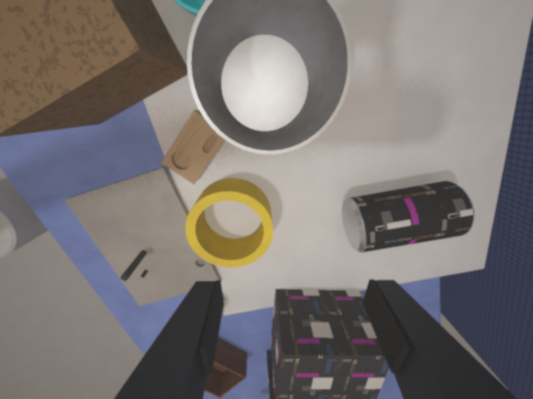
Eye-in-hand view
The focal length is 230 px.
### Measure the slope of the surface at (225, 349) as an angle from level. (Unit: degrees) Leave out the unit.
90

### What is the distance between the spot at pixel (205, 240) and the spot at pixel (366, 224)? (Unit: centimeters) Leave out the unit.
18.4

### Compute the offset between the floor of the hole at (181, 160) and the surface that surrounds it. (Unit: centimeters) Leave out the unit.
0.7

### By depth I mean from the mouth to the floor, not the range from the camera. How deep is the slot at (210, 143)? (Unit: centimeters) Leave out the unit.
0.7

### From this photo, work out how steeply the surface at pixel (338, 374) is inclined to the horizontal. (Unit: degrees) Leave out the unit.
0

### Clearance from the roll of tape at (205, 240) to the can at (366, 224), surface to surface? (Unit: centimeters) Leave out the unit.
9.0

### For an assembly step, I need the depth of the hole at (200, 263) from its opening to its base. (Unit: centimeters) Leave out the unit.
0.6

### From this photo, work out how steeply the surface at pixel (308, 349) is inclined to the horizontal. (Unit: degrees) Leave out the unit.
90

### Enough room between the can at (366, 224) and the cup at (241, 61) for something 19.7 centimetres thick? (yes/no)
no

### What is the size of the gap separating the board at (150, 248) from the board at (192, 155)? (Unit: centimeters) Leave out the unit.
0.7

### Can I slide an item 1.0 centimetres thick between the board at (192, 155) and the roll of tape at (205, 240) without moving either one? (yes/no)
yes

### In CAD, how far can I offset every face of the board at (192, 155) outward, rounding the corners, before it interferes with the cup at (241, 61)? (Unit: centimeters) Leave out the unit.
1.5

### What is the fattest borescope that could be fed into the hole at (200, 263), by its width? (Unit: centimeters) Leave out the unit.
1.3

